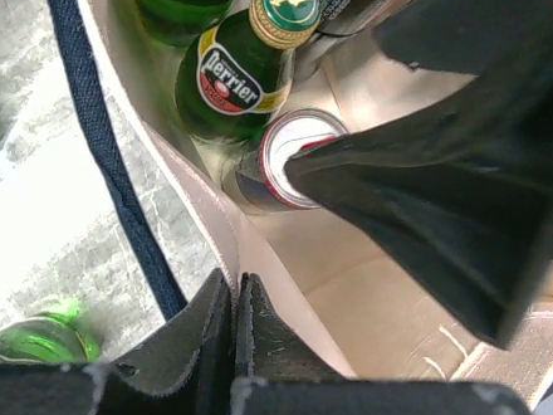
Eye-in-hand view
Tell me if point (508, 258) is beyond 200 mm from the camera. No.
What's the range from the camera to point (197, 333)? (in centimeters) 9.3 cm.
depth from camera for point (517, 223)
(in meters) 0.108 m.
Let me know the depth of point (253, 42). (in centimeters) 22.1 cm.
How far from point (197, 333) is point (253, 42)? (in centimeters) 16.1 cm.
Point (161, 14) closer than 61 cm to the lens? Yes.
